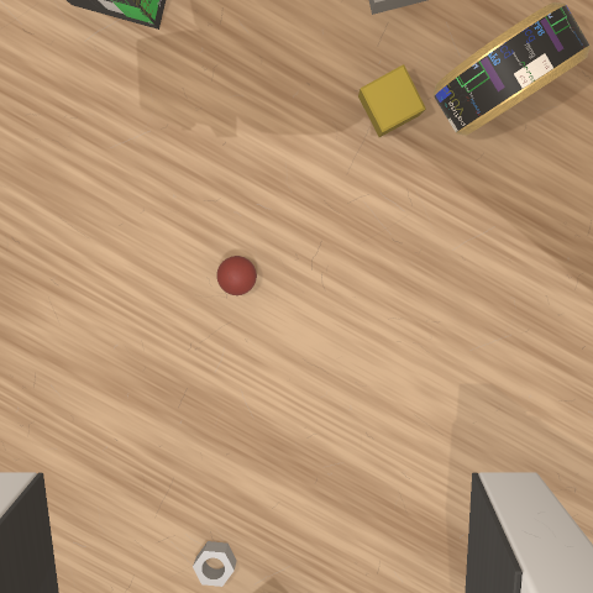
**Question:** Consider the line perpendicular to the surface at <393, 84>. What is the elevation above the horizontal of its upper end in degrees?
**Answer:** 90

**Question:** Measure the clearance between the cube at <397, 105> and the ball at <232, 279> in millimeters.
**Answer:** 117

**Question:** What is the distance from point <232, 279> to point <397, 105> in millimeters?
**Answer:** 149

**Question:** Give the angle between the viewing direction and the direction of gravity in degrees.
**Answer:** 8

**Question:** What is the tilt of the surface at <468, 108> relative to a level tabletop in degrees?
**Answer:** 58

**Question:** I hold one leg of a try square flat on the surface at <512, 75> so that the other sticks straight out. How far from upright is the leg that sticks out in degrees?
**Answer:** 18

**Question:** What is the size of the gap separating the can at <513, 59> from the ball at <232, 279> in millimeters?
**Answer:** 152

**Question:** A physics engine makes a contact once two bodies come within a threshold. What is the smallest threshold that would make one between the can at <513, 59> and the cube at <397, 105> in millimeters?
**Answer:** 7

